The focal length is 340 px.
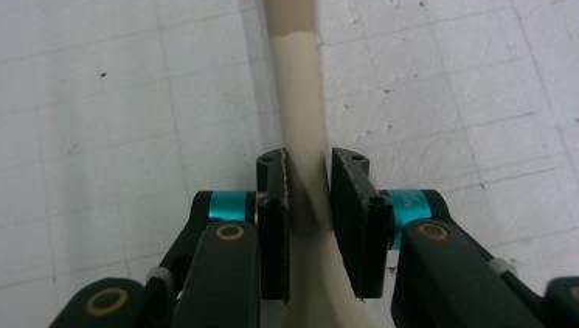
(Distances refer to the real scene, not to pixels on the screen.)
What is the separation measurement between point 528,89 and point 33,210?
6.83 inches

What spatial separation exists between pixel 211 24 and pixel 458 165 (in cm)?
9.9

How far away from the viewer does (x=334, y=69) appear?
0.12 m

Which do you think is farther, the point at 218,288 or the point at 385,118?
the point at 385,118

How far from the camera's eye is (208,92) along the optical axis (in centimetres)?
11.7

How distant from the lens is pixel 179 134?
114mm

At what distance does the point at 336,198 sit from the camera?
3.58 inches

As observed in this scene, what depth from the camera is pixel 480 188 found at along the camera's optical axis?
11.3cm

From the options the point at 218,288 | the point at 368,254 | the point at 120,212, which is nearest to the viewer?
the point at 218,288

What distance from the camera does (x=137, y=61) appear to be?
118 millimetres

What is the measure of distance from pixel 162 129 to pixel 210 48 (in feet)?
0.11

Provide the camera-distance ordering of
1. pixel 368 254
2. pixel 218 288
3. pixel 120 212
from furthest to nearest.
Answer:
pixel 120 212
pixel 368 254
pixel 218 288

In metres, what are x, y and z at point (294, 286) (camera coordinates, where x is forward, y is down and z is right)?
(0.088, 0.032, 0.001)

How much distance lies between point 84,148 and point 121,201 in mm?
23

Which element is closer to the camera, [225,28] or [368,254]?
[368,254]

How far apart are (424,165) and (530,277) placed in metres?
0.05

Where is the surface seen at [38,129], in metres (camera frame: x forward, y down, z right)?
(0.114, -0.012, -0.088)

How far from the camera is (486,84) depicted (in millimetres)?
119

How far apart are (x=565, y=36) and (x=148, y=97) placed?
148 millimetres

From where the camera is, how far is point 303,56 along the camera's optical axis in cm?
11.7

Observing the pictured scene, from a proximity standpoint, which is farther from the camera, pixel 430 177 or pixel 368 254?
pixel 430 177

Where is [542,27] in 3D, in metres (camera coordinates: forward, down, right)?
(0.123, -0.048, 0.089)

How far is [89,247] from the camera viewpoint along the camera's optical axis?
0.11m
